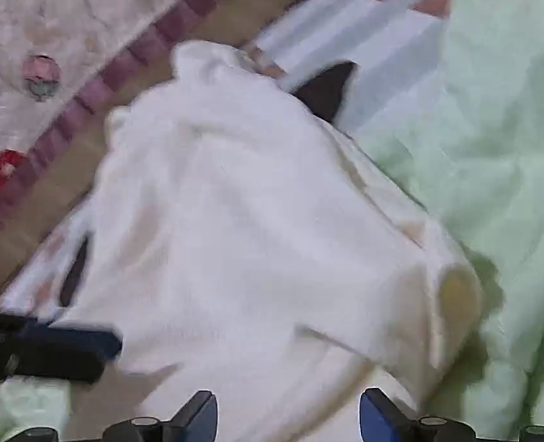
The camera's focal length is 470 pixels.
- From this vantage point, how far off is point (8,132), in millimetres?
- 722 millimetres.
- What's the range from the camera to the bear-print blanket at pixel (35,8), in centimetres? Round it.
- 63 centimetres.
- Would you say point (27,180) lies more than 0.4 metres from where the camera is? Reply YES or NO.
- YES.
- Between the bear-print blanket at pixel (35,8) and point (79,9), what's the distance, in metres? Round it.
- 0.07 metres.
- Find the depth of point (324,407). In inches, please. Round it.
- 6 inches.
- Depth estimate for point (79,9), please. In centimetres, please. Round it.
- 65 centimetres.
